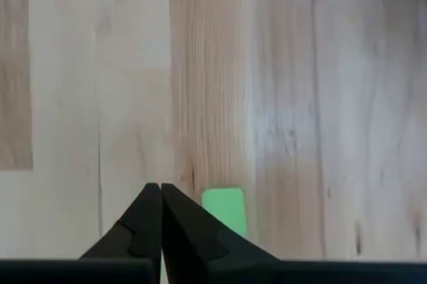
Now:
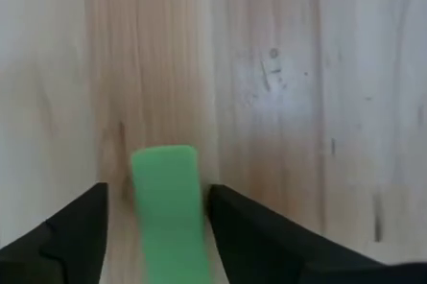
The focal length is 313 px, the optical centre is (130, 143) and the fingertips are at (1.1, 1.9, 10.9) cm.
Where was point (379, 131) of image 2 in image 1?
[356, 184]
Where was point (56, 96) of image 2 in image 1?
[150, 151]
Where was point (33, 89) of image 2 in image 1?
[134, 146]
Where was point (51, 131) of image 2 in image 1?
[145, 173]
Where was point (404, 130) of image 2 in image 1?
[372, 184]
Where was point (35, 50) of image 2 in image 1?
[136, 122]
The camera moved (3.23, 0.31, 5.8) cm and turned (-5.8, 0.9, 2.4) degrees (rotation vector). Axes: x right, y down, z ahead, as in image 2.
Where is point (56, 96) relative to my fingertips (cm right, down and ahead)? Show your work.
Same point in image 1: (150, 151)
Lens distortion: small
Corrected for the turn = (150, 151) rotated by (5.8, -0.9, -2.4) degrees = (145, 119)
Parallax in x = 145 − 56 = 89 px
Pixels from centre = 145 − 130 = 15 px
Depth = (focal length × move right − pixels from centre × move ahead) ÷ parallax = (313 × 3.23 − 15 × 5.8) ÷ 89 = (1010.99 − 87) ÷ 89 = 923.99 ÷ 89 = 10.4 cm
Right of the camera = (x − centre x) × depth ÷ focal length = (56 − 130) × 10.4 ÷ 313 = -2.5 cm
Down from the camera = (y − centre y) × depth ÷ focal length = (96 − 143) × 10.4 ÷ 313 = -1.6 cm
From the fingertips = (right, down, depth) − fingertips = (-2.5, -1.6, 10.4) − (1.1, 1.9, 10.9) = (-3.6, -3.5, -0.5) cm
Would closing now pinch that exact spot? no
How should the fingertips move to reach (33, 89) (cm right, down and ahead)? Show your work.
Same point in image 1: (134, 146)
Lens distortion: small
Corrected for the turn = (134, 146) rotated by (5.8, -0.9, -2.4) degrees = (129, 114)
Parallax in x = 129 − 33 = 96 px
Pixels from centre = 129 − 130 = -1 px
Depth = (focal length × move right − pixels from centre × move ahead) ÷ parallax = (313 × 3.23 − (-1) × 5.8) ÷ 96 = (1010.99 − (-5.8)) ÷ 96 = 1016.79 ÷ 96 = 10.6 cm
Right of the camera = (x − centre x) × depth ÷ focal length = (33 − 130) × 10.6 ÷ 313 = -3.3 cm
Down from the camera = (y − centre y) × depth ÷ focal length = (89 − 143) × 10.6 ÷ 313 = -1.8 cm
From the fingertips = (right, down, depth) − fingertips = (-3.3, -1.8, 10.6) − (1.1, 1.9, 10.9) = (-4.4, -3.7, -0.3) cm
Would closing now pinch that exact spot? no
